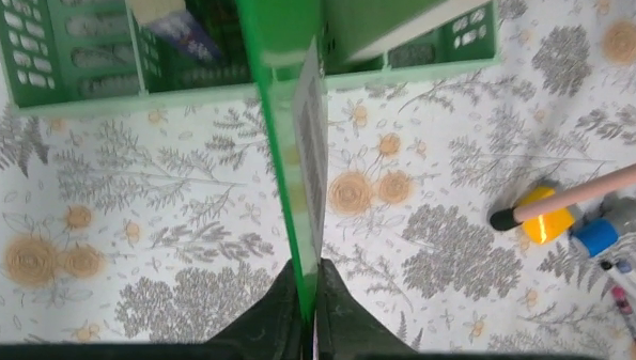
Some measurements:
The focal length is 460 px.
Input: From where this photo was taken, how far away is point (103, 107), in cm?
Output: Around 29.9 cm.
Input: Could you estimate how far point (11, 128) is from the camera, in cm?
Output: That's 37.2 cm.
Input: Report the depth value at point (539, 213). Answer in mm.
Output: Looks like 393 mm.
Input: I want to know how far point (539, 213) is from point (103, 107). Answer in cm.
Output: About 35.0 cm.
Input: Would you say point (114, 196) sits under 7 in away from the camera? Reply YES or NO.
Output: NO
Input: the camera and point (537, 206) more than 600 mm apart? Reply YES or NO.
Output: NO
